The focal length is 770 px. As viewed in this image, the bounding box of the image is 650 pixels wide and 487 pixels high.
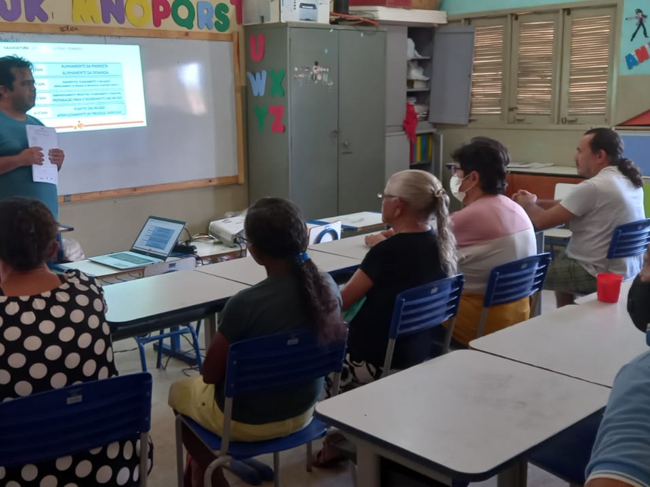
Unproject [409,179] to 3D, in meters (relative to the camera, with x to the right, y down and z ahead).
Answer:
(0.29, -0.22, 2.64)

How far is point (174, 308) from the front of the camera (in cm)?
251

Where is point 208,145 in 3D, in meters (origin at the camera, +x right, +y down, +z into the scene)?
(-0.89, -0.75, 5.89)

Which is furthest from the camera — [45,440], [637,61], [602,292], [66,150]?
[637,61]

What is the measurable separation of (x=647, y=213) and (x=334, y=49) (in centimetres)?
263

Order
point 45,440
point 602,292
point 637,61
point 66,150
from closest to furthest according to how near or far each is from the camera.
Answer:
1. point 45,440
2. point 602,292
3. point 66,150
4. point 637,61

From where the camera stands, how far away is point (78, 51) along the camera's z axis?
16.1 ft

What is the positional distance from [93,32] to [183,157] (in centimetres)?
114

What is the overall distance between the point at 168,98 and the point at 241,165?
874mm

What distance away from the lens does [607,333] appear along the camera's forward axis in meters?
2.21

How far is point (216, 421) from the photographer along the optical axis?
2.15 metres

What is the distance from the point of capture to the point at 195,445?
2380 mm

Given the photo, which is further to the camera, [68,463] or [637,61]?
[637,61]

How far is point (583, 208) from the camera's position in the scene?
12.0 feet

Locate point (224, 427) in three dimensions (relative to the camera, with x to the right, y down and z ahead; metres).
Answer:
(-0.27, 0.50, 2.06)

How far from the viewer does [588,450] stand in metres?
1.90

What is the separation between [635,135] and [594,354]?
3953 millimetres

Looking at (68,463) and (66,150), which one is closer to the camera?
(68,463)

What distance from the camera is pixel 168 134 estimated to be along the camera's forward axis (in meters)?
5.58

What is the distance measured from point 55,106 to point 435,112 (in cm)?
383

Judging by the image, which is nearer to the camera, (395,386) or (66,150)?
(395,386)

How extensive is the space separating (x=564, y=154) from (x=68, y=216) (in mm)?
4065

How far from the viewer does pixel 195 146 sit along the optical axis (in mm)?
5792
